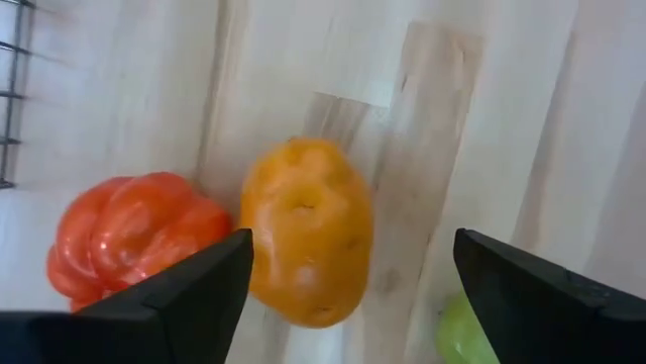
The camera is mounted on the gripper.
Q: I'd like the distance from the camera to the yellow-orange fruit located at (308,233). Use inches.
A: 5.3 inches
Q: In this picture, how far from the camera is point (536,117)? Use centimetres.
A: 18.0 centimetres
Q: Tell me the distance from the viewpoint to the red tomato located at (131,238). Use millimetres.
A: 132 millimetres
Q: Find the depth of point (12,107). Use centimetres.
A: 18.5 centimetres
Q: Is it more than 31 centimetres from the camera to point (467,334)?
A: No
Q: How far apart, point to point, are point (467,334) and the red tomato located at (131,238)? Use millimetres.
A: 161 millimetres
